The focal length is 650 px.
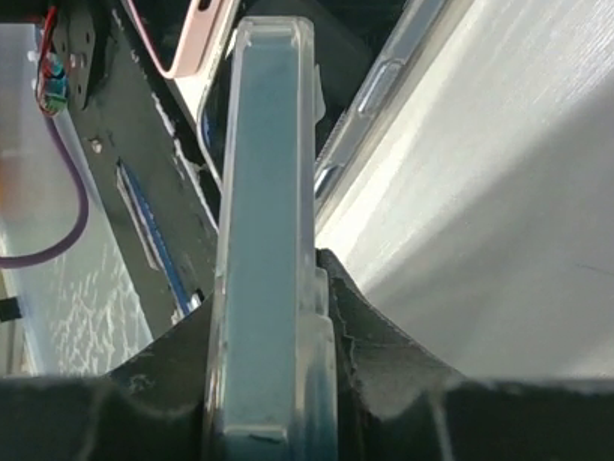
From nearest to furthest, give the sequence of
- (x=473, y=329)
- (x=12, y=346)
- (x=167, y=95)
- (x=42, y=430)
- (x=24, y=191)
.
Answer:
(x=42, y=430)
(x=473, y=329)
(x=167, y=95)
(x=24, y=191)
(x=12, y=346)

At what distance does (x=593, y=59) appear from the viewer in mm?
128

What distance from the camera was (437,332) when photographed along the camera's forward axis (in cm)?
18.0

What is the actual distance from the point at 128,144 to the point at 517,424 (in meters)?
0.346

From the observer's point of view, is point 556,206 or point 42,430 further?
point 556,206

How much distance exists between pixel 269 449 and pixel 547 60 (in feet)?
0.350

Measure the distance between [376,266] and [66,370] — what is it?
472 millimetres

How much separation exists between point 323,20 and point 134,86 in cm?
18.5

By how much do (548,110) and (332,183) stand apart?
0.256ft

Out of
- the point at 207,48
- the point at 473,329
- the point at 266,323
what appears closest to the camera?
the point at 266,323

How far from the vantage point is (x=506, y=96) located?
0.147m

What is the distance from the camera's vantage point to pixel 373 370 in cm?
8.0

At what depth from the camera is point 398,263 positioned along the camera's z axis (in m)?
0.189

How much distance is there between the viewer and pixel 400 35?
0.159 meters

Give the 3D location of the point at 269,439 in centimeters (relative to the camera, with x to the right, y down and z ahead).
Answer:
(-0.4, 2.1, 6.6)

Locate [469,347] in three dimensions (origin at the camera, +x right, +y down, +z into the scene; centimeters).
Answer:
(4.2, 3.0, 17.1)

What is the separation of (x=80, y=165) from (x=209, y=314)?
381 millimetres

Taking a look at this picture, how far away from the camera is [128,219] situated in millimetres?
372

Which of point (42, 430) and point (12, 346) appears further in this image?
point (12, 346)

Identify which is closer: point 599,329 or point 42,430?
point 42,430

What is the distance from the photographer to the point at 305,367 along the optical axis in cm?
7.1

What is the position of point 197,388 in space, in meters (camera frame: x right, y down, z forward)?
(-0.012, 0.018, 0.074)

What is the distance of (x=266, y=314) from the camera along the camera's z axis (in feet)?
0.239
